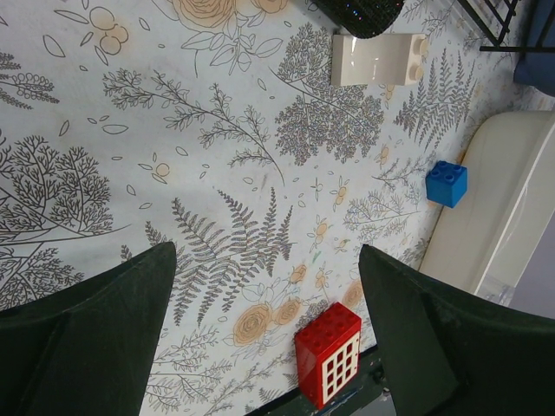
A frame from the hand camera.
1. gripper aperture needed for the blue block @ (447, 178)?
4.7 centimeters.
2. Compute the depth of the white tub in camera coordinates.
39.5 centimeters.
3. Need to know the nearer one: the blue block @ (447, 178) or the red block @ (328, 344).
The red block.
